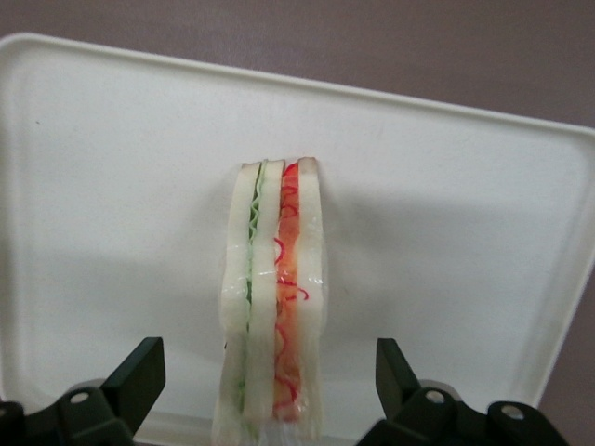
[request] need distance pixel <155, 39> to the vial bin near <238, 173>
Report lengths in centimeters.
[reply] No vial bin in this image
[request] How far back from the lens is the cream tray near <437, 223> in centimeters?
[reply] 23.1
